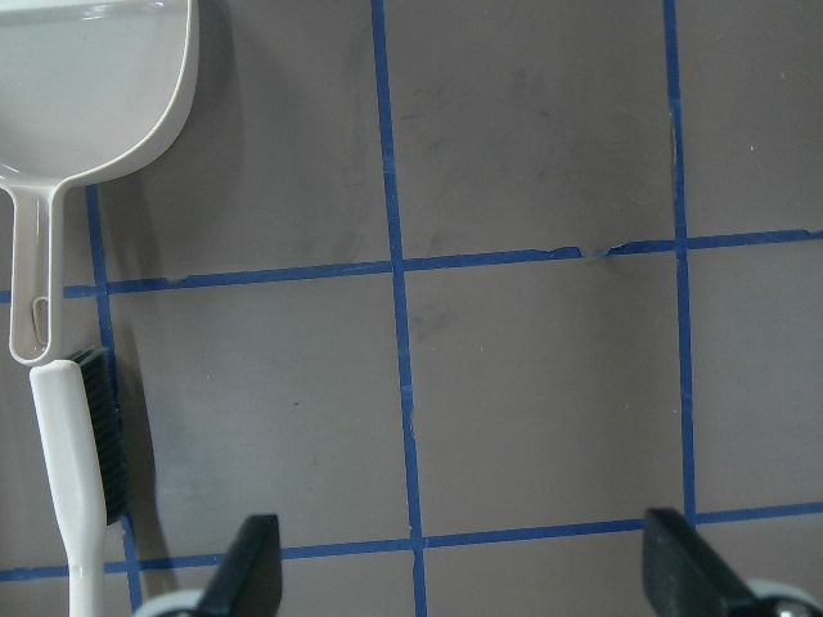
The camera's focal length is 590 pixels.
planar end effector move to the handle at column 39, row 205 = 28.8cm left, 10.8cm up
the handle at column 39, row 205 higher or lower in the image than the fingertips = higher
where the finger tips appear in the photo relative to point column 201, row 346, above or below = below
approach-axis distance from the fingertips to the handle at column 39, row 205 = 28.7cm
